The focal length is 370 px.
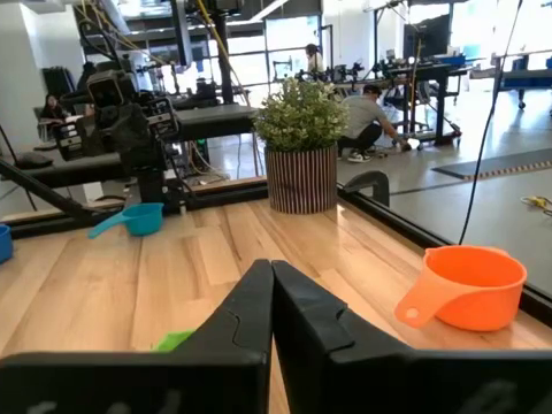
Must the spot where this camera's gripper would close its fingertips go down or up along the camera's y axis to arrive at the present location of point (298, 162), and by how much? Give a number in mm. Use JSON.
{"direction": "up", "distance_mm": 96}

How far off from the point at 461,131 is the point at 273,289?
5870mm

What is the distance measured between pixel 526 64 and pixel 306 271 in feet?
20.214

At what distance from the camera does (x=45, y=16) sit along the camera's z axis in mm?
4637

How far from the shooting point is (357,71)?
483.1 centimetres

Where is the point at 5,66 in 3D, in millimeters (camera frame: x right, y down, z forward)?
(-3572, -1863, 4557)

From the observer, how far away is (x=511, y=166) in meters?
4.004

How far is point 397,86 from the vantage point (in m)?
4.928

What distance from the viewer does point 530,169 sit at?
389.8 centimetres

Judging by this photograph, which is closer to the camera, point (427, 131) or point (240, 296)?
point (240, 296)

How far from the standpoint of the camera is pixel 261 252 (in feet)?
1.810

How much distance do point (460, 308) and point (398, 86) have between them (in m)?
5.045

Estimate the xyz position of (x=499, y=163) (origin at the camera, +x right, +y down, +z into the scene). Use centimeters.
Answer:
(229.1, -44.3, 406.5)

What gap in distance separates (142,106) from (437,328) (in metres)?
0.477

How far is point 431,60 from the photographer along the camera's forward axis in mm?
4578

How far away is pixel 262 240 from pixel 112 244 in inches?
10.23

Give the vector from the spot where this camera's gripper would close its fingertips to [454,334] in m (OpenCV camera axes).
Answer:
(0.167, 0.100, 0.255)

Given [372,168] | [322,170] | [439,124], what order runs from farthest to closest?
[439,124]
[372,168]
[322,170]

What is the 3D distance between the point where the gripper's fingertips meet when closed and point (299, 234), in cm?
50.0

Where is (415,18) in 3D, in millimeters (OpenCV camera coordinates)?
(1732, -2351, 4838)

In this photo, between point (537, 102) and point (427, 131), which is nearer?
point (427, 131)

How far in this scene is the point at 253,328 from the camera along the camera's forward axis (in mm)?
65

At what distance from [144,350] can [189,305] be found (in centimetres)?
8.1

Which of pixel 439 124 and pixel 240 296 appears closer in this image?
pixel 240 296

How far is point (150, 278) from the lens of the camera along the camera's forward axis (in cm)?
49.5

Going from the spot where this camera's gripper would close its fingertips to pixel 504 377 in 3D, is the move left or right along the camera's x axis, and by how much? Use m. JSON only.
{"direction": "right", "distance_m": 0.022}

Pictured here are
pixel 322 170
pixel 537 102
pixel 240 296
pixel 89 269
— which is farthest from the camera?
pixel 537 102
